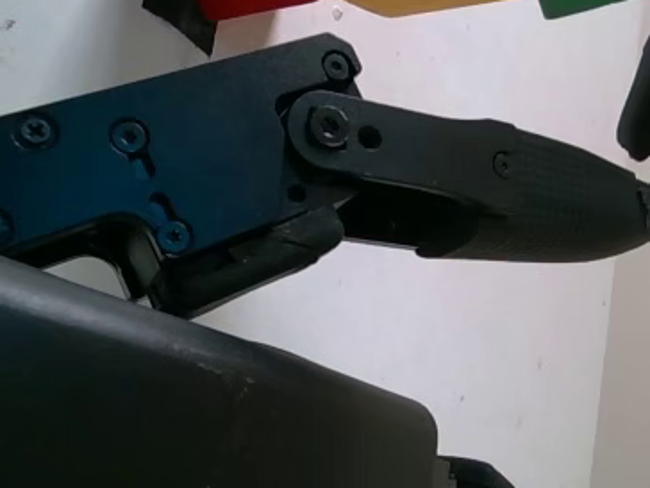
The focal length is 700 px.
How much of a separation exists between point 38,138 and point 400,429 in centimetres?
5.3

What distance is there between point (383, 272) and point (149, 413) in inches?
9.74

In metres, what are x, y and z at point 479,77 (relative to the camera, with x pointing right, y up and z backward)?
(0.082, 0.088, -0.364)

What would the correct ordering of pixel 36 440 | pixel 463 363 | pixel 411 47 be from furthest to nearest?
pixel 463 363 → pixel 411 47 → pixel 36 440

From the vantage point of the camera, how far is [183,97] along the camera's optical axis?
8.5cm

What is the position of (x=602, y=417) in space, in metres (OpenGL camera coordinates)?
(0.247, -0.154, -0.608)

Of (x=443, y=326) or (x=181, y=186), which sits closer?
(x=181, y=186)

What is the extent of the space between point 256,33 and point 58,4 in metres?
0.071

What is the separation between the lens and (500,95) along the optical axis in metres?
0.386

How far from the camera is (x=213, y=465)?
0.216 ft

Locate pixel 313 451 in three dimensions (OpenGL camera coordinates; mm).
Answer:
(-1, -22, -74)

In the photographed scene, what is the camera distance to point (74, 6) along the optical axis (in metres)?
0.182

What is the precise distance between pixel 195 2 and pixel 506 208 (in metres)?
0.148

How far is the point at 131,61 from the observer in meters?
0.197

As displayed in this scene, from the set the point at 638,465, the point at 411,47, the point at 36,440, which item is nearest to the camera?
the point at 36,440

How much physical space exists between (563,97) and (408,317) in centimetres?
23.4

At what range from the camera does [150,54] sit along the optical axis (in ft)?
0.661

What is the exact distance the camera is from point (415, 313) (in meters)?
0.328

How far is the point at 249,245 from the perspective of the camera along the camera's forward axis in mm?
87

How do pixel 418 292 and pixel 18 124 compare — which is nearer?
pixel 18 124

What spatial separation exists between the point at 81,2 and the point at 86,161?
12.3 centimetres

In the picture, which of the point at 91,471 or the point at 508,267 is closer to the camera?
the point at 91,471

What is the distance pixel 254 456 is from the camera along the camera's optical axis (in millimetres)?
69
